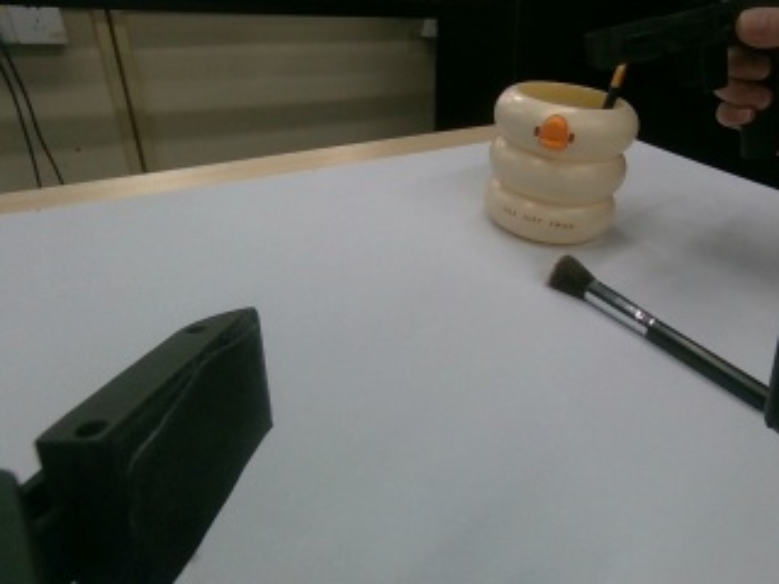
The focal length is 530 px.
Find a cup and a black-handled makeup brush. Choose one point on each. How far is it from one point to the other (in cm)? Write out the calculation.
Cup: pixel (561, 142), depth: about 34.0 cm
Black-handled makeup brush: pixel (570, 278), depth: about 33.1 cm
Difference in the image plane: about 8.8 cm
Depth difference = 34.0 - 33.1 = 0.9 cm
Total distance = sqrt(difference in the image plane^2 + depth difference^2) = sqrt(8.8^2 + 0.9^2) = 8.8 cm
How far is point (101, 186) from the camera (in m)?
0.446
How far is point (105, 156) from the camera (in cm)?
130.2
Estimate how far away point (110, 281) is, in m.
0.295
